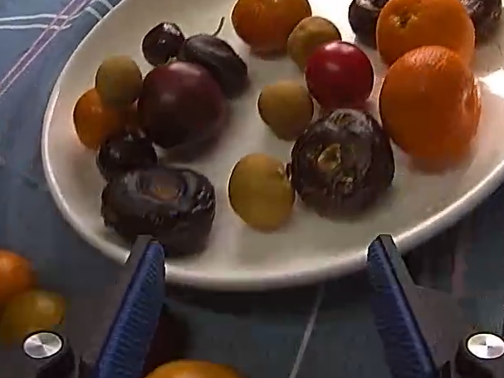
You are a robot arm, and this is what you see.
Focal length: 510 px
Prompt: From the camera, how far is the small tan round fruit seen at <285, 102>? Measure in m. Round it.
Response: 0.23

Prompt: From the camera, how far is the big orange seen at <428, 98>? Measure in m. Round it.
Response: 0.18

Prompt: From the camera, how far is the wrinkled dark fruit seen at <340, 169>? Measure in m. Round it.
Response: 0.19

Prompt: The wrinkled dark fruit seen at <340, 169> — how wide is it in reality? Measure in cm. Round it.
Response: 4

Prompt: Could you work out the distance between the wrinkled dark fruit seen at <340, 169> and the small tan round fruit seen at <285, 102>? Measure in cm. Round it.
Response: 5

